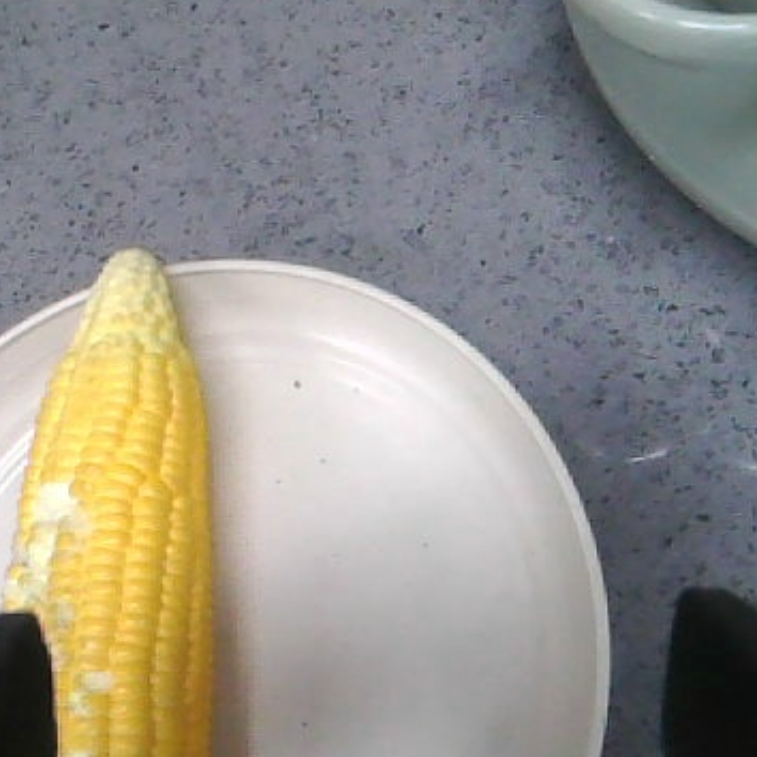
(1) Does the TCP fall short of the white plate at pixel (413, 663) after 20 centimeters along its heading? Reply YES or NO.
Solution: NO
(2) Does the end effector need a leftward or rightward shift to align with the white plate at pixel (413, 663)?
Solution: right
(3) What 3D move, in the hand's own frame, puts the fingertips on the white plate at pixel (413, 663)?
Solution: 1.5 centimeters to the right, 8.4 centimeters down, 11.9 centimeters forward
